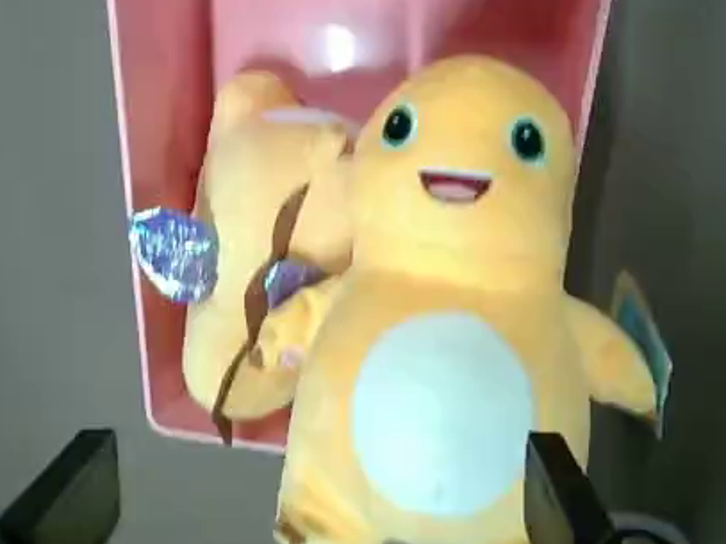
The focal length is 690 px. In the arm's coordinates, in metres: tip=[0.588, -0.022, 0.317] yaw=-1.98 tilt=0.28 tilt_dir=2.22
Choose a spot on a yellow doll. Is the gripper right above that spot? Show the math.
Yellow doll: pixel (450, 346)
Spot straight below the gripper: (401, 203)
Error right in the image ≈ 0.025 m
Error up in the image ≈ -0.051 m
Image right, in the arm's axes = (cos(yaw), sin(yaw)) = (cos(-1.98), sin(-1.98)) = (-0.398, -0.917)
Image up, in the arm's axes = (-sin(yaw), cos(yaw)) = (0.917, -0.398)
Move = error right · image right + error up · image up = 0.025 · (-0.398, -0.917) + (-0.051) · (0.917, -0.398) = (-0.057, -0.003) m
Target = tip + move = (0.588, -0.022) + (-0.057, -0.003) = (0.531, -0.025) m
Length of the move = √((-0.057)² + (-0.003)²) = 0.057 m
Lined up (within 0.02 m)? 0.057 ≥ 0.02, so no
